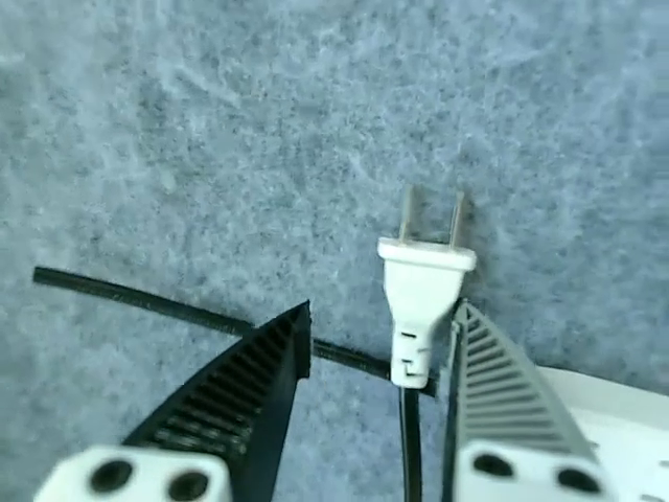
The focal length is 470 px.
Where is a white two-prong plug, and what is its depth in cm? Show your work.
Location: (423, 274)
Edge pixels: (385, 291), (462, 283)
Span in pixels = sqrt((462 - 385)^2 + (291 - 283)^2) = 77 px
True span: about 2.0 cm
Distance = focal length * true span / span in pixels = 470 * 2.0 / 77 = 12.2 cm
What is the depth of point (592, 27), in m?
0.104
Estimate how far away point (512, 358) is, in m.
0.102
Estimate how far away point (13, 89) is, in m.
0.127
